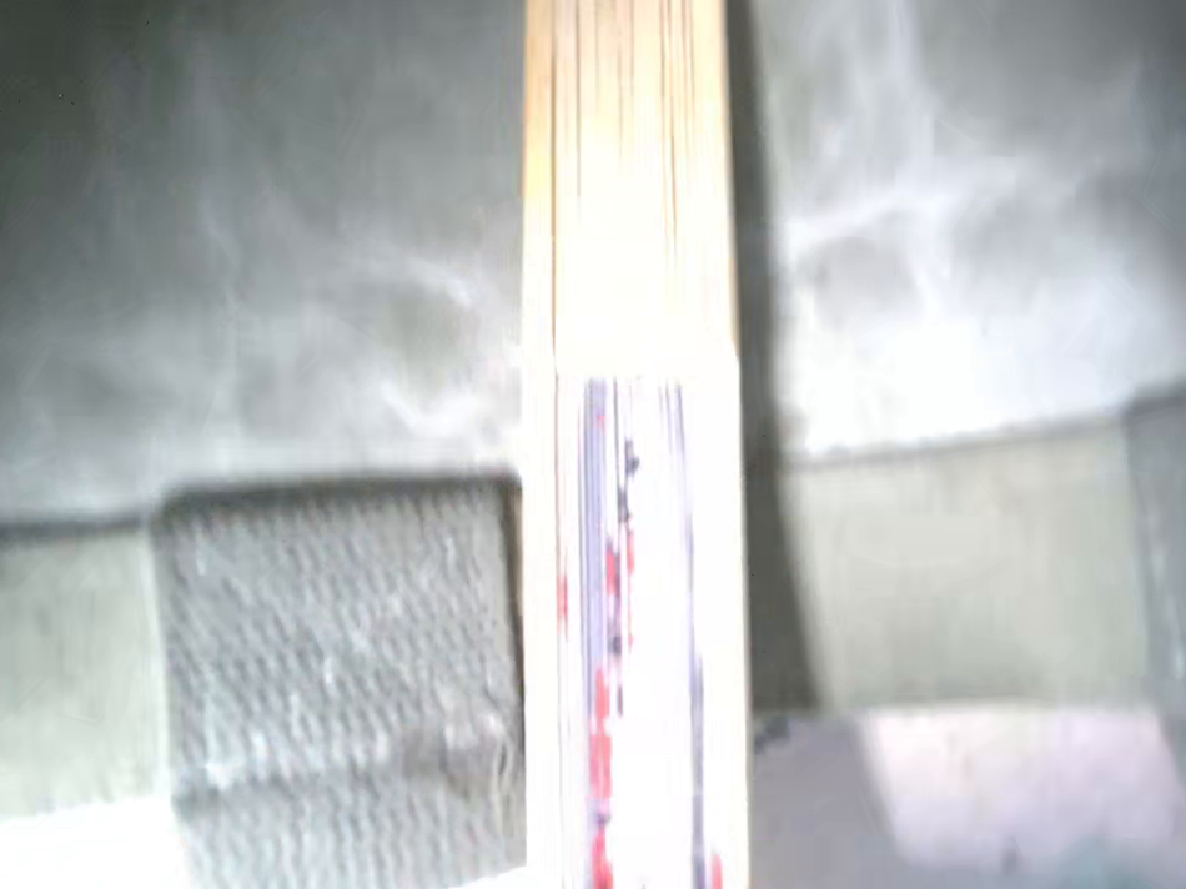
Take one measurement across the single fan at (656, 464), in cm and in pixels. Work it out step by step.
True span ≈ 2.3 cm
Opposite edges: (518, 468), (742, 463)
Span in the image = √((742 − 518)² + (468 − 463)²) = 224 px
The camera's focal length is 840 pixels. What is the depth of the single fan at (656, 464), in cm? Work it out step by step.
Distance = focal length × true span ÷ span in the image = 840 × 2.3 ÷ 224 = 8.6 cm
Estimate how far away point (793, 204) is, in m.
0.105
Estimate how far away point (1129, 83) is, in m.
0.097
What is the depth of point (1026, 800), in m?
0.101
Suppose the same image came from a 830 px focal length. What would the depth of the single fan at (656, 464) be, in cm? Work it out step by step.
Distance = focal length × true span ÷ span in the image = 830 × 2.3 ÷ 224 = 8.5 cm
